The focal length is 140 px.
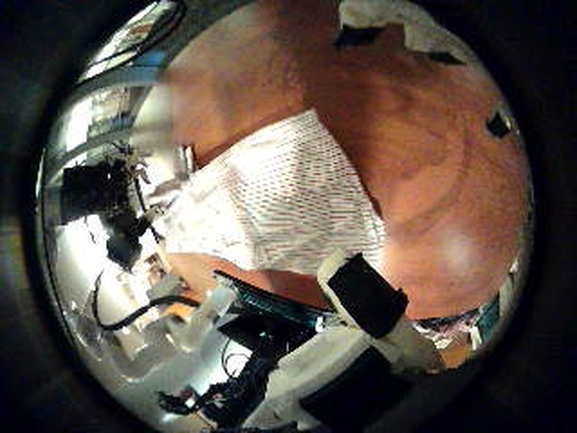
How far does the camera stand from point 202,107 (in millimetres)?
171

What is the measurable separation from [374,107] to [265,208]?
6.75 inches

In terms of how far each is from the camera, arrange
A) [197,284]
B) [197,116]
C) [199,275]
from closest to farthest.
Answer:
[197,116]
[199,275]
[197,284]

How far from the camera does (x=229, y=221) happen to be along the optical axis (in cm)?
21.5

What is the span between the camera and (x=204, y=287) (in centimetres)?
319.2

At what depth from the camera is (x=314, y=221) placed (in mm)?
159

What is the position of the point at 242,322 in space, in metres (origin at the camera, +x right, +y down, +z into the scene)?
(-0.194, 0.510, 0.514)

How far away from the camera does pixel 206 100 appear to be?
0.533ft

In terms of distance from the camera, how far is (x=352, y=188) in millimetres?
123

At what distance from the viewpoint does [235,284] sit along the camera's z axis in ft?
1.562

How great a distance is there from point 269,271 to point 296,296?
8.3 cm

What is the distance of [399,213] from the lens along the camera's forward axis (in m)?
0.124

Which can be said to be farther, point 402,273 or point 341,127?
point 402,273

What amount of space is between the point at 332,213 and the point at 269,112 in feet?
0.461

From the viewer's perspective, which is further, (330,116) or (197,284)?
(197,284)

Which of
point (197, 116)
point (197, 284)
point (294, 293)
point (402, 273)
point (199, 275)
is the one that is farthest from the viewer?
point (197, 284)

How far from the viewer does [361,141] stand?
11.5 centimetres

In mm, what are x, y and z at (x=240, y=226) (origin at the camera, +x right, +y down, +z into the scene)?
(-69, 21, 211)

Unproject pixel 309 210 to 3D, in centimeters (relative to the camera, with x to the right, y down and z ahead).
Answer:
(2.9, -0.3, 15.7)

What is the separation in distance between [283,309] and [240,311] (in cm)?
26.0

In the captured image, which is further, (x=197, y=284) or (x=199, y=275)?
(x=197, y=284)

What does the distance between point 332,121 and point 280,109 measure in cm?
6.2

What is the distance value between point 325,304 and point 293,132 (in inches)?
11.65
